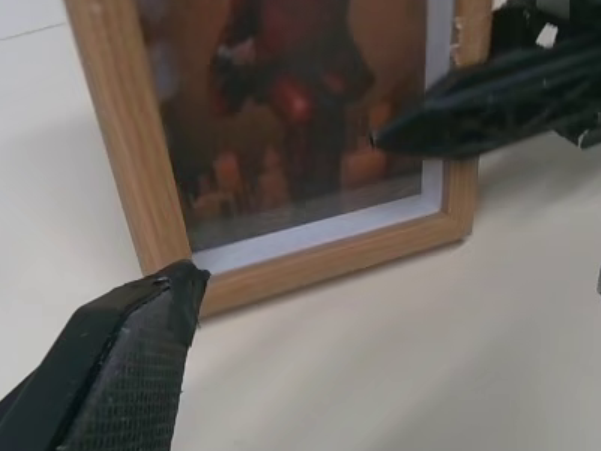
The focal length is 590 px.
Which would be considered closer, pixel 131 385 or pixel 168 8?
pixel 131 385

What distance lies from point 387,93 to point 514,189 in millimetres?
82

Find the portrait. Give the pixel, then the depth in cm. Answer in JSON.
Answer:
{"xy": [281, 39], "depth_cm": 15.8}

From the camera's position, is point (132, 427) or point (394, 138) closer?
point (132, 427)

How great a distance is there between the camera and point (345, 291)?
198 millimetres

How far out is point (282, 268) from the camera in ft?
0.625

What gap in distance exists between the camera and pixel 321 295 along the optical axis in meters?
0.197

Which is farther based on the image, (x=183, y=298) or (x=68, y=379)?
(x=183, y=298)

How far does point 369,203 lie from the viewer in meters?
0.196

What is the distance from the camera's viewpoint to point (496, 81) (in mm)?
168

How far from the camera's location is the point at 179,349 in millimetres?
97

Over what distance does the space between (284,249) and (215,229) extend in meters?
0.023

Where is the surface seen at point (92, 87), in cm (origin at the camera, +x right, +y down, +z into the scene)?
(-5.0, -3.3, 14.7)

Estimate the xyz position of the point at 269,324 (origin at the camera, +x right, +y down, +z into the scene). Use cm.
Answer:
(-1.0, 3.2, 19.0)

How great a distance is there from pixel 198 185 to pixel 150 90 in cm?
3.3

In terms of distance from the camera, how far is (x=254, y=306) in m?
0.193

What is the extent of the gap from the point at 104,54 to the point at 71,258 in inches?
3.28

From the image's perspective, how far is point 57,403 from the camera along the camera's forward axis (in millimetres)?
64
